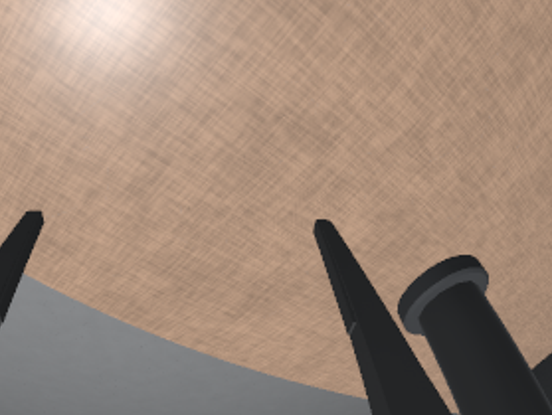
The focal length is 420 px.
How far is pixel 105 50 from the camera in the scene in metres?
0.189

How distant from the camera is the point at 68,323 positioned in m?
1.270

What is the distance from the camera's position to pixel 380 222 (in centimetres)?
30.6

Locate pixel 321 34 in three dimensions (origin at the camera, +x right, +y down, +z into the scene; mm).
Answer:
(27, -90, 210)

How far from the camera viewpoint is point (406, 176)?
0.935 ft

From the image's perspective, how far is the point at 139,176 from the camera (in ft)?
0.785

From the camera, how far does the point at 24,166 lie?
219 mm

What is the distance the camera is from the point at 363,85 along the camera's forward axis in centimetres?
23.5

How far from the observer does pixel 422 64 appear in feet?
0.772

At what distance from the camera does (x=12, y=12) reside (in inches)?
6.46
